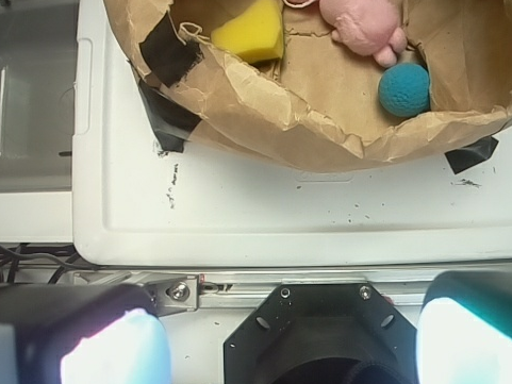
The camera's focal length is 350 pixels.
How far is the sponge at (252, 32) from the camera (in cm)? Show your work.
Physical size ≈ 3.9 cm
Edges: (239, 15), (272, 60)
Apparent size = √((272 - 239)² + (60 - 15)²) = 56 px
Depth = focal length × physical size / apparent size = 350 × 3.9 / 56 = 24.4 cm
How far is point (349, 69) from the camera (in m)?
0.281
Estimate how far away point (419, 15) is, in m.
0.274
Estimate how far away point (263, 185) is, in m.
0.273
